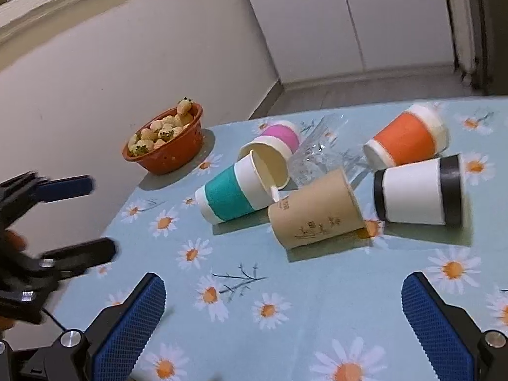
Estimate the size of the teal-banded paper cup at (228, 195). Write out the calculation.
Real span ≈ 10.5 cm
Endpoints: (201, 211), (270, 172)
Apparent span = √((270 − 201)² + (211 − 172)²) = 79 px
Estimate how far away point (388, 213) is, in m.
0.28
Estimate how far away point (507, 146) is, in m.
0.32
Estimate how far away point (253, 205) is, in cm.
36.3
